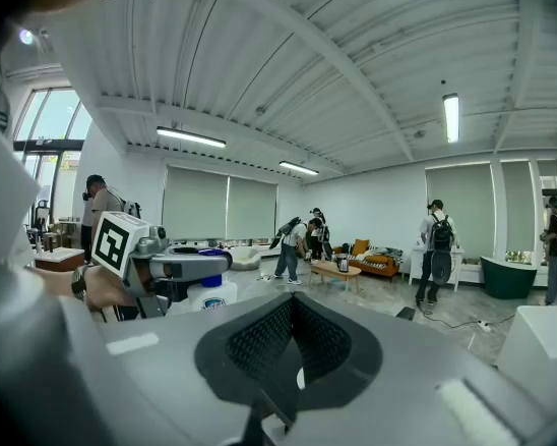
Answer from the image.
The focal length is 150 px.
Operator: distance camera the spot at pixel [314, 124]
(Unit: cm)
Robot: Approximately 235.0 cm
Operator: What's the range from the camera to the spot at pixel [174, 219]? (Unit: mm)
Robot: Approximately 3814 mm
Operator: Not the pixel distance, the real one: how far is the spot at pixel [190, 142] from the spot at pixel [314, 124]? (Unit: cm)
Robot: Approximately 280.6 cm
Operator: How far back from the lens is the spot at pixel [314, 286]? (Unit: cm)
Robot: Approximately 286.6 cm
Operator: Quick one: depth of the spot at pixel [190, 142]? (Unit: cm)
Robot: Approximately 311.7 cm
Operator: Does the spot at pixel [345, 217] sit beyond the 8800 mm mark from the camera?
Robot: No
